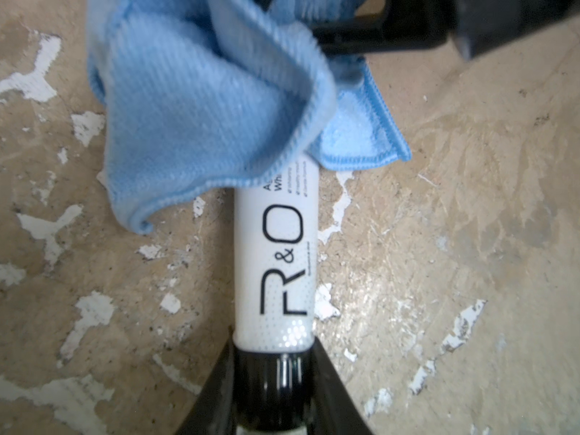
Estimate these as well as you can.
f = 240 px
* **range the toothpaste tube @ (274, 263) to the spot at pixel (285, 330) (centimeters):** 1.9
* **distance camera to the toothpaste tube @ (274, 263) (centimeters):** 8.0
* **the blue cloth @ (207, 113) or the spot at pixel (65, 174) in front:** blue cloth @ (207, 113)
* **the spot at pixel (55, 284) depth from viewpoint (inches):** 3.5
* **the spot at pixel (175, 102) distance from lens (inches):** 2.6
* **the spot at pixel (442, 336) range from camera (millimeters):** 125
